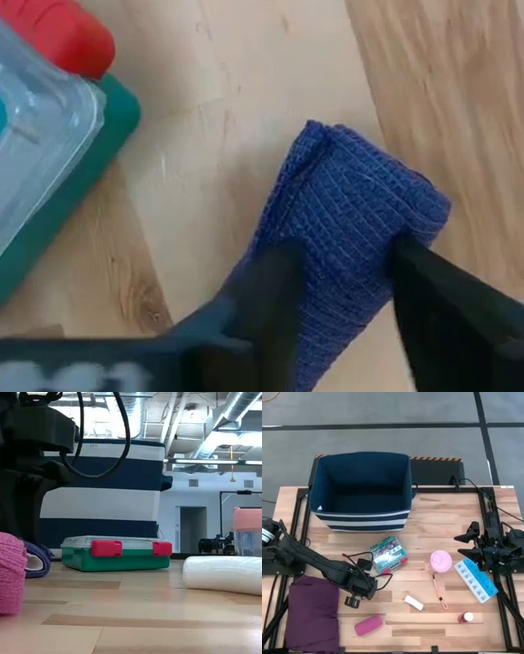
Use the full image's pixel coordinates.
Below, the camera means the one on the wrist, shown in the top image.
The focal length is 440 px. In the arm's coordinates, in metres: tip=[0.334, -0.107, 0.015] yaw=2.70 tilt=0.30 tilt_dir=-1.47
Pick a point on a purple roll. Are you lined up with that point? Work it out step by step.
Purple roll: pixel (341, 238)
Where the gripper would land: (351, 254)
Error right in the picture ≈ -0.003 m
Error up in the picture ≈ 0.004 m
Picture right, in the arm's axes = (cos(yaw), sin(yaw)) = (cos(2.70), sin(2.70)) = (-0.904, 0.427)
Picture up, in the arm's axes = (-sin(yaw), cos(yaw)) = (-0.427, -0.904)
Move = error right × picture right + error up × picture up = -0.003 × (-0.904, 0.427) + 0.004 × (-0.427, -0.904) = (0.001, -0.005) m
Goal = tip + move = (0.334, -0.107) + (0.001, -0.005) = (0.335, -0.112) m
Length of the move = √(0.001² + (-0.005)²) = 0.005 m
Lined up (within 0.02 m)? 0.005 < 0.02, so yes
